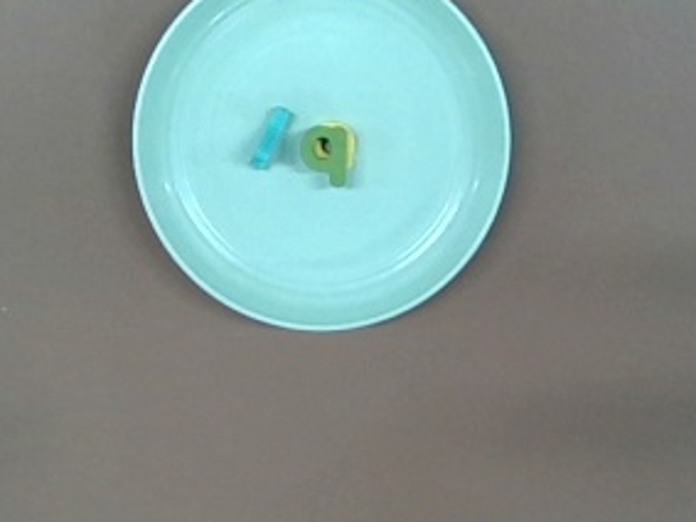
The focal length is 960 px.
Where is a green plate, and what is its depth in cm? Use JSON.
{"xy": [244, 247], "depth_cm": 53.4}
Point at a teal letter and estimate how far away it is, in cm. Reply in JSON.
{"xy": [271, 139], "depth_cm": 51.0}
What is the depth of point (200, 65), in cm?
50.2
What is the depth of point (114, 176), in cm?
52.8
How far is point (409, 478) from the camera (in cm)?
58.3
